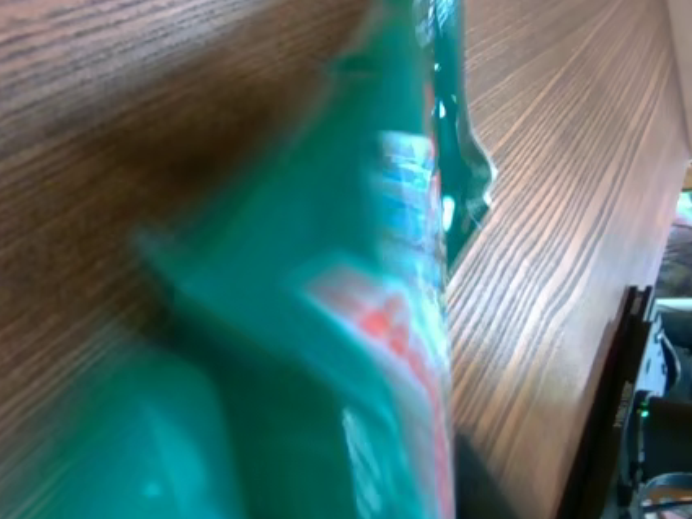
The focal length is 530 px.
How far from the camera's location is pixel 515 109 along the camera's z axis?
1.025 feet

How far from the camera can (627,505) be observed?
35.7 centimetres

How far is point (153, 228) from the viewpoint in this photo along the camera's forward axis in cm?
15.0

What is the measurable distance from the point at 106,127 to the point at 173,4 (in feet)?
0.147

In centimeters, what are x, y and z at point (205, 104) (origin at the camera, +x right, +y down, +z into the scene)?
(-4.2, -4.7, 16.4)

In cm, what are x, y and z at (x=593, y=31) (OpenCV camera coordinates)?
(20.3, -18.7, 42.0)

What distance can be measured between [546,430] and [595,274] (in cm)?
14.0

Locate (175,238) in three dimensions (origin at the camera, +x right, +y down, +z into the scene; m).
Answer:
(-0.048, -0.006, 0.153)

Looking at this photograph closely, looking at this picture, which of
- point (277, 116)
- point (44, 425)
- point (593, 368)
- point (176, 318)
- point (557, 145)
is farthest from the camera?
point (593, 368)

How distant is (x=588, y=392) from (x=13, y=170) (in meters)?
0.382

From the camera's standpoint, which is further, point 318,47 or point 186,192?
point 318,47

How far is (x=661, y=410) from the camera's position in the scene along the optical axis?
0.363 m

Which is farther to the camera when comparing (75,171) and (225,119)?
(225,119)

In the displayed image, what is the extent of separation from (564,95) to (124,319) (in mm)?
339

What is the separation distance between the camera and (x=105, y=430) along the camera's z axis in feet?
0.437

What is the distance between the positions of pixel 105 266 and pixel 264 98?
7.6 cm

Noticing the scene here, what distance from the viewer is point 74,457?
0.129 meters

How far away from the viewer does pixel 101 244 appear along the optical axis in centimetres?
14.0

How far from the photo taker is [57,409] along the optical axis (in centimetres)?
12.9

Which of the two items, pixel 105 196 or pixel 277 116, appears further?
pixel 277 116

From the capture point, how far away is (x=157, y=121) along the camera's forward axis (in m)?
0.153

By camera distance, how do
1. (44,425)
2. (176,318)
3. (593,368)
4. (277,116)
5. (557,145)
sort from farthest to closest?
1. (593,368)
2. (557,145)
3. (277,116)
4. (176,318)
5. (44,425)

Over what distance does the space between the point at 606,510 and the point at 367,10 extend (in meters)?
0.335
